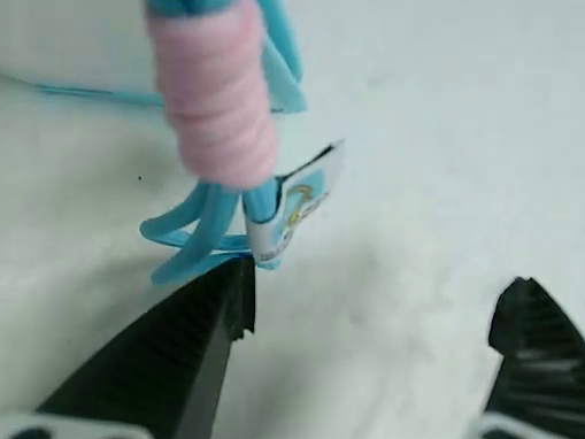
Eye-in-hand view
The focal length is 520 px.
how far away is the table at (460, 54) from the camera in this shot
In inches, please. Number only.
10
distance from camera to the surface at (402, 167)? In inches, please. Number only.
9
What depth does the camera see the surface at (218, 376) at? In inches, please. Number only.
4
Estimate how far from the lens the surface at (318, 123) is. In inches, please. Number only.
9
